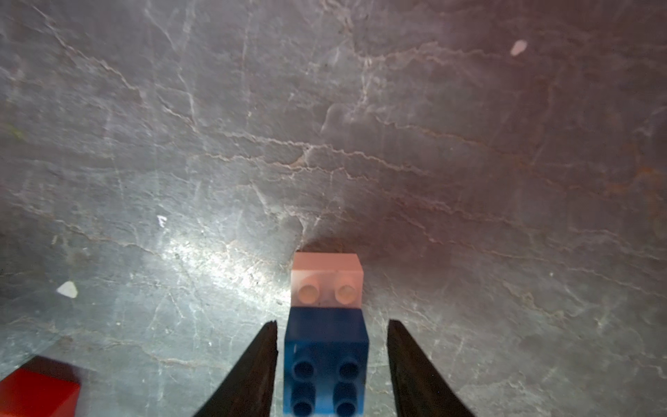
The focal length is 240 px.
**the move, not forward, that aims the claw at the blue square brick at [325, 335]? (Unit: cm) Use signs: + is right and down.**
(-0.2, -0.5)

